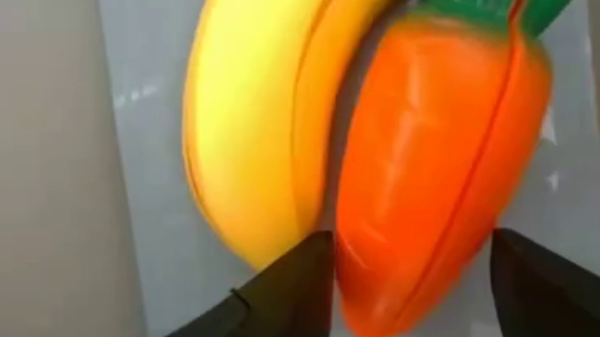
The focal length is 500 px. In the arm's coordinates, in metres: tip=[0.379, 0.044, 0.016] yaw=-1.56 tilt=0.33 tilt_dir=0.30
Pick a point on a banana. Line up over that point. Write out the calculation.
Banana: pixel (271, 85)
Spot straight below the gripper: (409, 246)
Error right in the image ≈ -0.031 m
Error up in the image ≈ 0.035 m
Image right, in the arm's axes = (cos(yaw), sin(yaw)) = (cos(-1.56), sin(-1.56)) = (0.011, -1.000)
Image up, in the arm's axes = (-sin(yaw), cos(yaw)) = (1.000, 0.011)
Move = error right × image right + error up × image up = -0.031 × (0.011, -1.000) + 0.035 × (1.000, 0.011) = (0.035, 0.031) m
Goal = tip + move = (0.379, 0.044) + (0.035, 0.031) = (0.414, 0.075) m
Distance to move = √(0.035² + 0.031²) = 0.047 m
Already lined up (within 0.02 m)? 0.047 ≥ 0.02, so no
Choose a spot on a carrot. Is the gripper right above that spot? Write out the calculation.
Carrot: pixel (436, 178)
Spot straight below the gripper: (409, 246)
Error right in the image ≈ 0.005 m
Error up in the image ≈ 0.015 m
Image right, in the arm's axes = (cos(yaw), sin(yaw)) = (cos(-1.56), sin(-1.56)) = (0.011, -1.000)
Image up, in the arm's axes = (-sin(yaw), cos(yaw)) = (1.000, 0.011)
Move = error right × image right + error up × image up = 0.005 × (0.011, -1.000) + 0.015 × (1.000, 0.011) = (0.015, -0.005) m
Goal = tip + move = (0.379, 0.044) + (0.015, -0.005) = (0.394, 0.039) m
Distance to move = √(0.015² + (-0.005)²) = 0.016 m
Lined up (within 0.02 m)? 0.016 < 0.02, so yes
